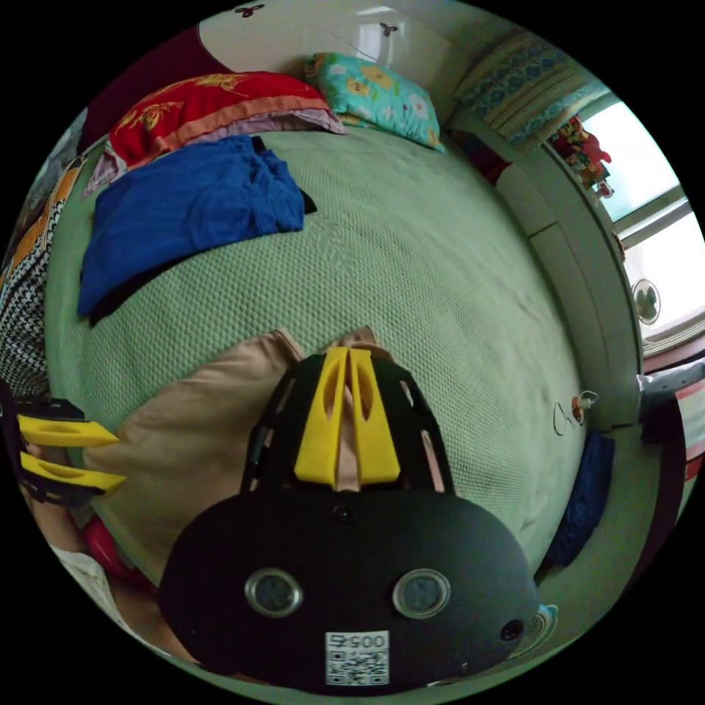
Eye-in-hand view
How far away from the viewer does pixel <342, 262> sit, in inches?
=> 9.8 inches.
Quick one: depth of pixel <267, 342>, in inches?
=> 7.2 inches.
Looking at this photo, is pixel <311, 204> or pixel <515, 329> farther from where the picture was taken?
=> Pixel <515, 329>.
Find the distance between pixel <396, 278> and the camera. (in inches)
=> 10.9 inches.
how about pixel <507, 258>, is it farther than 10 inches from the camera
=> Yes.
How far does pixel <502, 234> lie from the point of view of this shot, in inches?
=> 22.1 inches.
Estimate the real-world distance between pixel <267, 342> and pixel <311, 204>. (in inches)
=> 8.4 inches.
